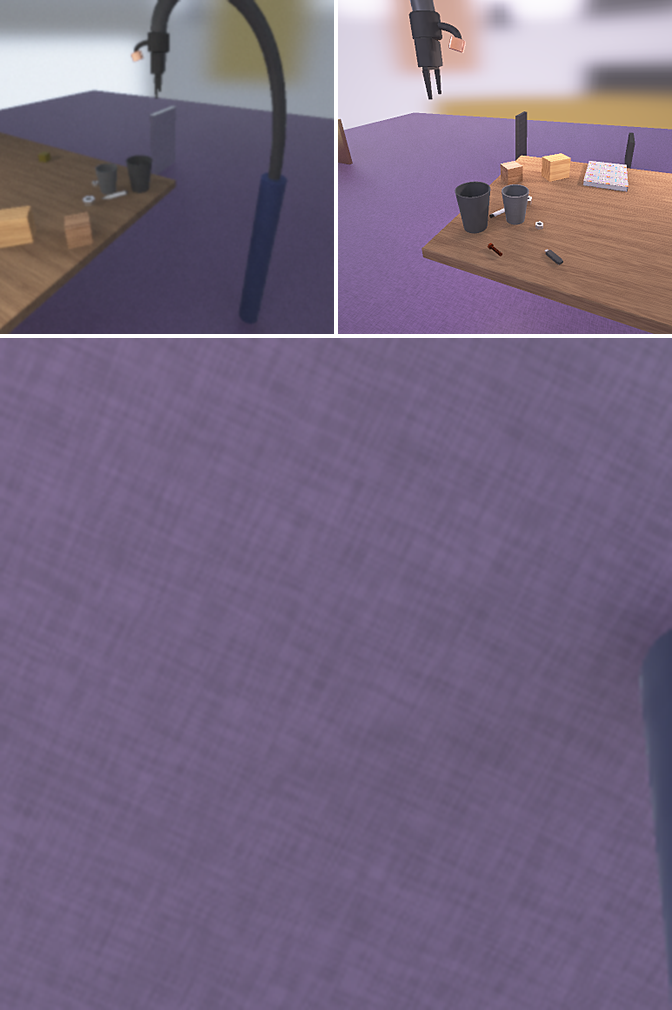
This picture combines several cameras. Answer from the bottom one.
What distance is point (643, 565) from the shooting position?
1.170 metres

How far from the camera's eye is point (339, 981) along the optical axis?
4.320ft

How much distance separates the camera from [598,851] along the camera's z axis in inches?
49.32

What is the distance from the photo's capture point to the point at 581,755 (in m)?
1.227

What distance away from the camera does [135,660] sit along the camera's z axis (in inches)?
48.83

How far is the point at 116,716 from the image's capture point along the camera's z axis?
1258 mm

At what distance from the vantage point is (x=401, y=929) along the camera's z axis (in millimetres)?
1295

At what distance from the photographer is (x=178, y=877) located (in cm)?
130.0

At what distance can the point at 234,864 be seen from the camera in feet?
4.234
